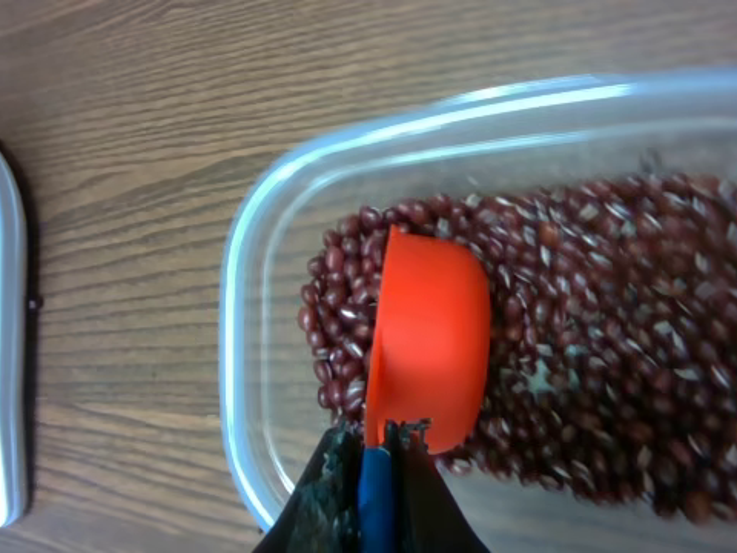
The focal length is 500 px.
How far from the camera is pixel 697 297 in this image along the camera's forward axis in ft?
0.42

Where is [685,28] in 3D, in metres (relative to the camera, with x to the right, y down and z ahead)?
(0.107, -0.084, 0.162)

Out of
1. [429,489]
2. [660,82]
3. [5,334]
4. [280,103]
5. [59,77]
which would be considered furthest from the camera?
[59,77]

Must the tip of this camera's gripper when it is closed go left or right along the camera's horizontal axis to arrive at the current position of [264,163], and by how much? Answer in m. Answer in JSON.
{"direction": "left", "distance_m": 0.050}

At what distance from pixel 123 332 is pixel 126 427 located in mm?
46

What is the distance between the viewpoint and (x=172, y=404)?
236 millimetres

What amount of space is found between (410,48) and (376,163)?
94mm

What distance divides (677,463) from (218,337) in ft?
0.59

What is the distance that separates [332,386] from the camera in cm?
16.1

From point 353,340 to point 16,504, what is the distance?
0.733 ft

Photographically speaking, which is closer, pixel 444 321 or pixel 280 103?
pixel 444 321

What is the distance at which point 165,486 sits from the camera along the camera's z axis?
23.5 cm

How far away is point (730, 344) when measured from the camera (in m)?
0.12

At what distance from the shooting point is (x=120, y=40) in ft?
0.87

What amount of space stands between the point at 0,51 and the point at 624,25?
1.116 feet

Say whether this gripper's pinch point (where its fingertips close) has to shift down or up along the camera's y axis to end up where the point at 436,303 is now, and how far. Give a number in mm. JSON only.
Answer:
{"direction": "up", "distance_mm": 28}

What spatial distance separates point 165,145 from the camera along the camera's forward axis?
248 millimetres

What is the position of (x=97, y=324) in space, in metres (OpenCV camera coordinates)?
(-0.138, 0.025, 0.258)

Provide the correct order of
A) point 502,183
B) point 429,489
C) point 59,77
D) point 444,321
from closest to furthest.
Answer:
point 429,489 < point 444,321 < point 502,183 < point 59,77

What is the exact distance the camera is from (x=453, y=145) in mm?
127

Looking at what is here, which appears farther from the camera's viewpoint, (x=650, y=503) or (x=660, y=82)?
(x=650, y=503)

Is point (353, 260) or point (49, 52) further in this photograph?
point (49, 52)

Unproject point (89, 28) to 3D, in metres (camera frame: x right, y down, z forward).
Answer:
(-0.152, -0.135, 0.275)

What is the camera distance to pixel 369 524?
63mm

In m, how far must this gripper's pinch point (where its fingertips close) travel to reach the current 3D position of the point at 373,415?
0.01

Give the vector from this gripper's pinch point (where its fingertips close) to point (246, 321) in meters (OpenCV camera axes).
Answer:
(-0.037, -0.022, 0.043)

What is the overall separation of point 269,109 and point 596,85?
158 millimetres
